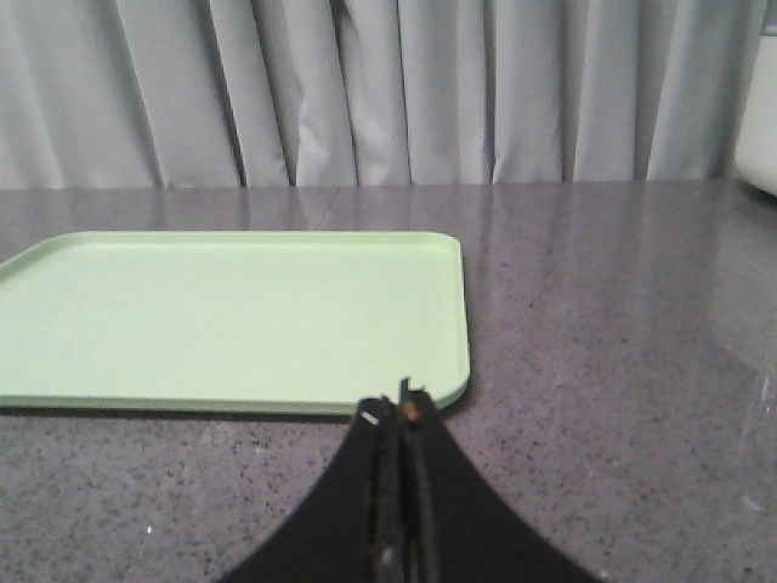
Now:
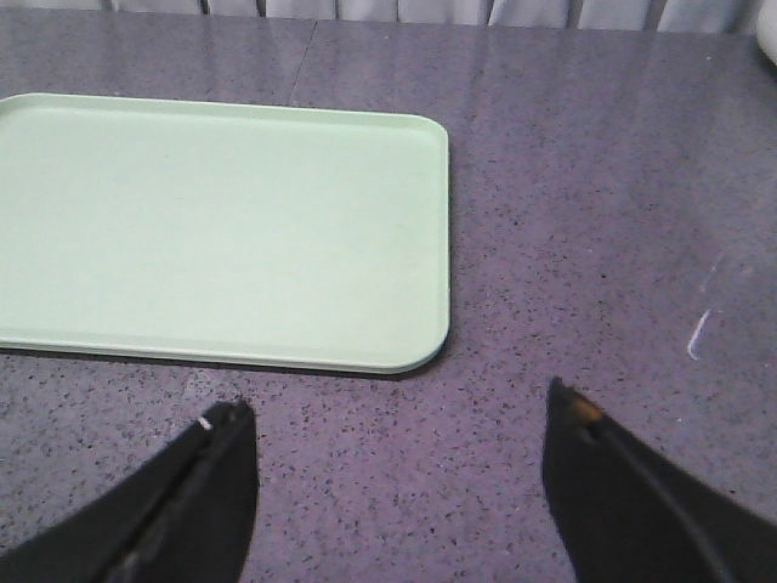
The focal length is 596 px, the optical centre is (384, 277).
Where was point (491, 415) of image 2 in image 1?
[520, 452]
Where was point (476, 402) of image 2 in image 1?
[504, 441]
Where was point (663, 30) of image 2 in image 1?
[652, 178]
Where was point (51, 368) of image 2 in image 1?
[69, 425]
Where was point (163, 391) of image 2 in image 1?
[178, 440]
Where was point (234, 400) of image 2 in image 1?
[252, 445]
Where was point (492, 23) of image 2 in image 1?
[495, 182]
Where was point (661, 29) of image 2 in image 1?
[649, 178]
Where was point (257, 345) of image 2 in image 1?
[277, 399]
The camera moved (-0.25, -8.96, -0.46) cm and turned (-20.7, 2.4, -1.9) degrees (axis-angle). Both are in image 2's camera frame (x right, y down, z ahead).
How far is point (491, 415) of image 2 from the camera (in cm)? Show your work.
In image 1: (520, 452)
Lens distortion: small
Without the rotation = (520, 452) rotated by (20.7, -2.4, 1.9) degrees = (487, 235)
Shift in y = 235 - 415 = -180 px
Pixels from centre = 235 - 277 = -42 px
Depth = (focal length · move down - pixels from centre · move ahead) / shift = (596 · (-8.96) - (-42) · (-0.46)) / (-180) = (-5340.16 - 19.32) / (-180) = -5359.48 / (-180) = 29.8 cm
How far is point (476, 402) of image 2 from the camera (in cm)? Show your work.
In image 1: (504, 441)
Lens distortion: small
Without the rotation = (504, 441) rotated by (20.7, -2.4, 1.9) degrees = (473, 224)
Shift in y = 224 - 402 = -178 px
Pixels from centre = 224 - 277 = -53 px
Depth = (focal length · move down - pixels from centre · move ahead) / shift = (596 · (-8.96) - (-53) · (-0.46)) / (-178) = (-5340.16 - 24.38) / (-178) = -5364.54 / (-178) = 30.1 cm
